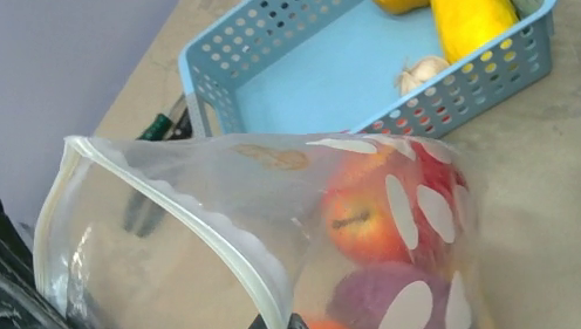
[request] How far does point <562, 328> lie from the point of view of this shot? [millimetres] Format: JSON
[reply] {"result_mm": 329}
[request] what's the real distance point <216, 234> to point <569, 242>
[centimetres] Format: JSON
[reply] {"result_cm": 31.2}
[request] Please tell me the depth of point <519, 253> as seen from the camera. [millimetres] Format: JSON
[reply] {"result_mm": 363}
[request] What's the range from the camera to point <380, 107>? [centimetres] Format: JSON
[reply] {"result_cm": 47.5}
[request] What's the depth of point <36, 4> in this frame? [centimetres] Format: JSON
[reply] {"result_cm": 63.6}
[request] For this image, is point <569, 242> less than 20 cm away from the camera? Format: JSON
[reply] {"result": false}
